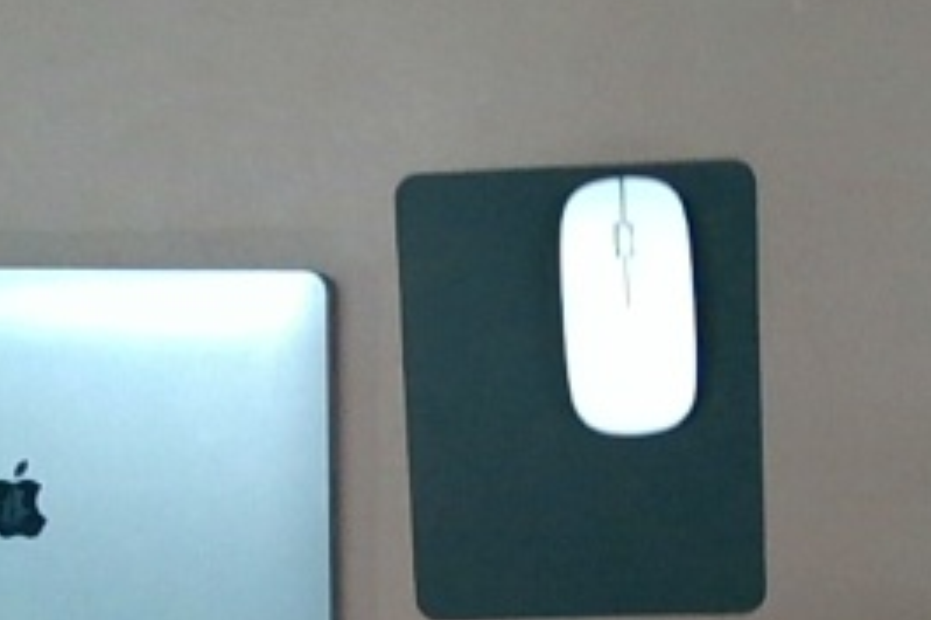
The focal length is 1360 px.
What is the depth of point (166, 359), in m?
0.629
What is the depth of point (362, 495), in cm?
63.9
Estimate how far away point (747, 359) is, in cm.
62.2
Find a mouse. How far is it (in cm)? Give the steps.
Pixel: (621, 243)
Edges: (628, 176), (628, 436)
Span in pixels = 436 − 176 = 260 px
Physical span ≈ 11.6 cm
Distance from the camera = focal length × physical span ÷ span in pixels = 1360 × 11.6 ÷ 260 = 60.7 cm
